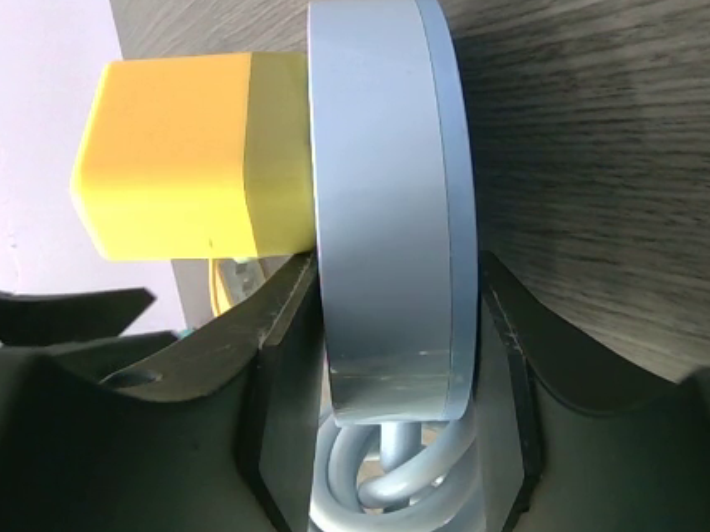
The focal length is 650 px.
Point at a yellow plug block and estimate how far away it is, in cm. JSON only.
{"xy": [194, 154], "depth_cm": 12.2}
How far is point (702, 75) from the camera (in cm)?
11.4
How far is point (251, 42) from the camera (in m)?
0.330
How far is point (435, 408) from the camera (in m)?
0.127
